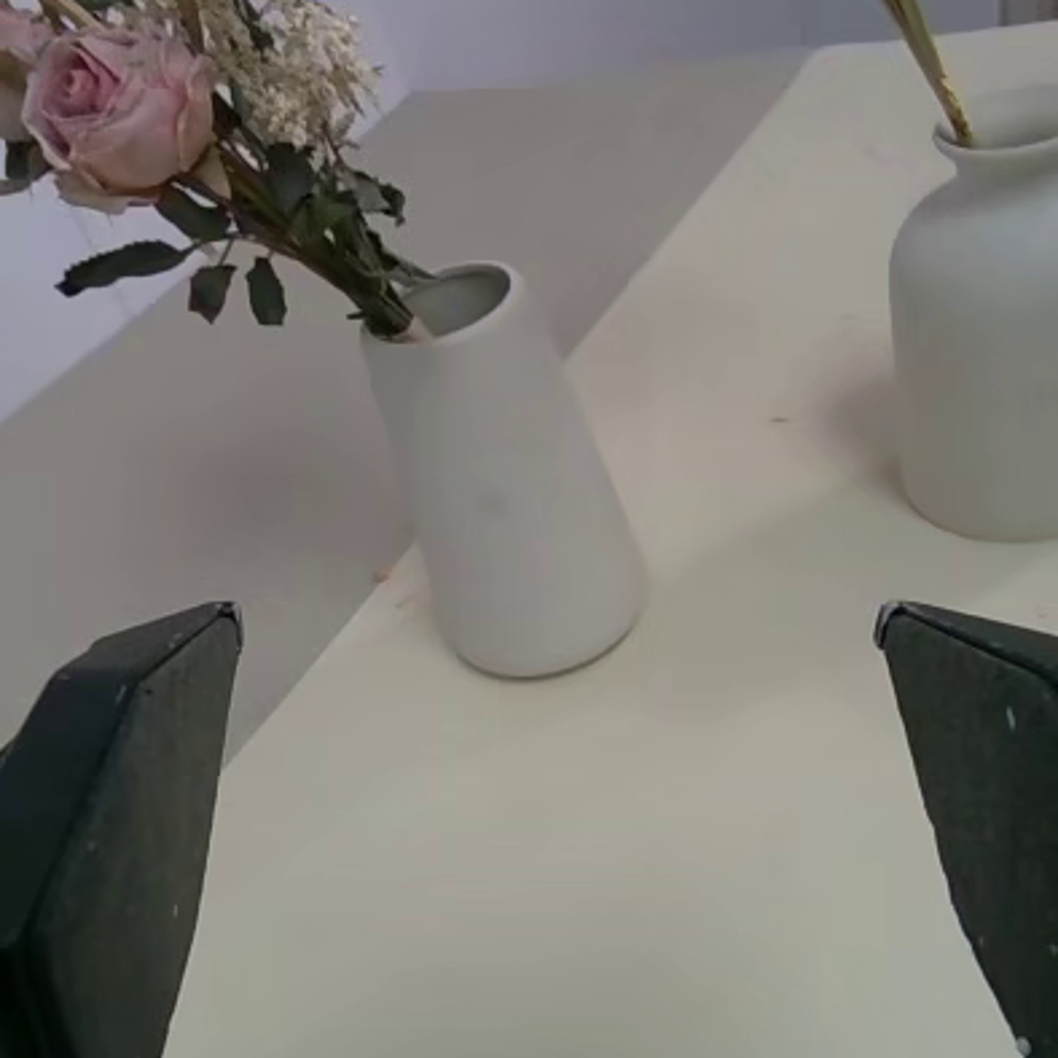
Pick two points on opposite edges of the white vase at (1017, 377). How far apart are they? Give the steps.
Physical span ≈ 14.9 cm
Opposite edges: (1017, 89), (1017, 541)
Apparent span = 541 - 89 = 452 px
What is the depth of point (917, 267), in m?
0.34
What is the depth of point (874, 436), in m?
0.44
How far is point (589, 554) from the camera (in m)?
0.37
